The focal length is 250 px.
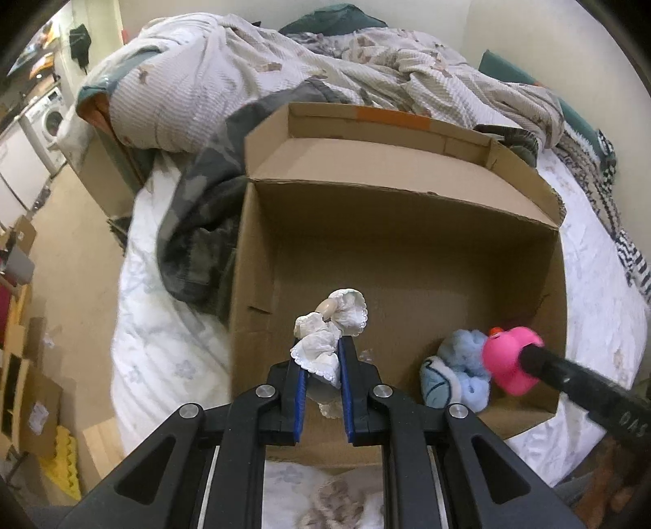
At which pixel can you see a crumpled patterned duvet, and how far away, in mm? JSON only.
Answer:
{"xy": [284, 73], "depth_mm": 334}

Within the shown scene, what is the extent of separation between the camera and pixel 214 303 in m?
0.242

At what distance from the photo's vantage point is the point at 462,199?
0.158 meters

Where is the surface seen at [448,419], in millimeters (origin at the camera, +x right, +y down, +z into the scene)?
(38, 43, 60)

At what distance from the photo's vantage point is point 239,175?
27.0 centimetres

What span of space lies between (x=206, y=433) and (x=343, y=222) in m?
0.191

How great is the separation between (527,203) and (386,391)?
0.252 metres

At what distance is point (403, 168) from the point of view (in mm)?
198

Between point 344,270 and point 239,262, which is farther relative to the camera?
point 344,270

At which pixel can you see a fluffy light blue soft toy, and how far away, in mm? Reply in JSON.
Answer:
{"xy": [459, 374], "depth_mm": 201}

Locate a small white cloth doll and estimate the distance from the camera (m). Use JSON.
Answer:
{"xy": [325, 337], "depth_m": 0.106}

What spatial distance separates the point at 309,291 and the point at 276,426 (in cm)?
18.4

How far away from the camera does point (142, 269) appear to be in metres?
0.275

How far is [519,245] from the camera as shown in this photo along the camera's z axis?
0.212m

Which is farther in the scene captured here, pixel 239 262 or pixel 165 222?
pixel 165 222

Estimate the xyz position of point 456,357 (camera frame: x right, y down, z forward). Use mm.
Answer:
(127, 77, 206)

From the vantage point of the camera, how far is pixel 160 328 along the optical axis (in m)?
0.239

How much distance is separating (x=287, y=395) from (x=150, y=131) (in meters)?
0.421

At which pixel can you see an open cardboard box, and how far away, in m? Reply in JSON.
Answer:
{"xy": [407, 212], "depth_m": 0.185}

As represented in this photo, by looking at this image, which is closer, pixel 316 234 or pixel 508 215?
pixel 508 215

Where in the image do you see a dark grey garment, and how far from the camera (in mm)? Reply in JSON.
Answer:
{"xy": [195, 243], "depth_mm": 239}

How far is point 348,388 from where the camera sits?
81 millimetres

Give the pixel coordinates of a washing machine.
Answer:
(49, 118)
